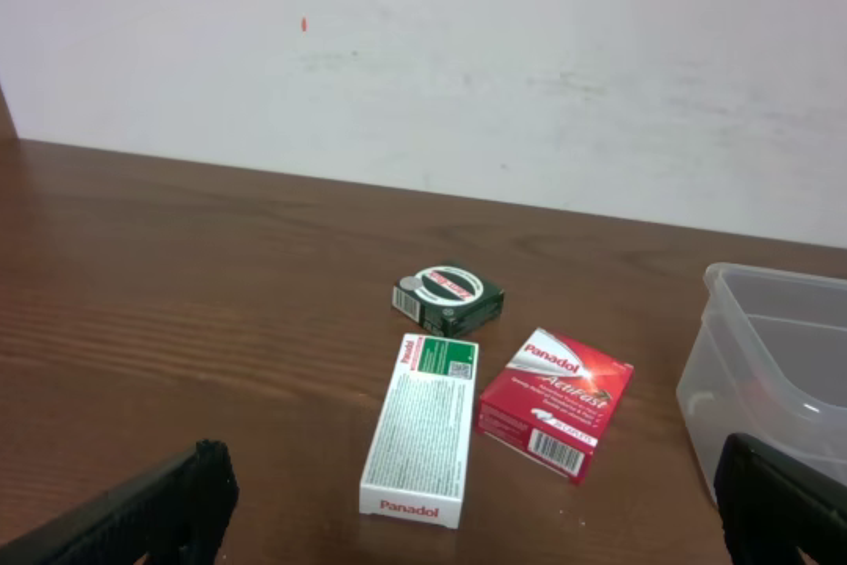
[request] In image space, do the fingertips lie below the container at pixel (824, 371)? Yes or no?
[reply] yes
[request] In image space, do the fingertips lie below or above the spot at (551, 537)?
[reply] above
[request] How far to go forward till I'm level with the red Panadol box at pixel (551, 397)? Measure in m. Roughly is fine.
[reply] roughly 0.17 meters
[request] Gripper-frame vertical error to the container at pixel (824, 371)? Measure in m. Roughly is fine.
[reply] down by 0.14 meters
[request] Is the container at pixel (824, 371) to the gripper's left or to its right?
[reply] right
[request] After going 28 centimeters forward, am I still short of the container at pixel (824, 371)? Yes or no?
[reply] no
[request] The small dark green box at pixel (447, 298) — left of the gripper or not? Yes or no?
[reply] yes
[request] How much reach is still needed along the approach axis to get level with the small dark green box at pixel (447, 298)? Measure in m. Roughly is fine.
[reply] roughly 0.27 meters
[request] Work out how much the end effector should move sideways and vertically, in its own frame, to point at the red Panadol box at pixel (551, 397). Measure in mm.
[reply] right by 52 millimeters; down by 121 millimeters
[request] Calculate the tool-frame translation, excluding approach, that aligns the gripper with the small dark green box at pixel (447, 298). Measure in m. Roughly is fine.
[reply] left by 0.01 meters; down by 0.11 meters
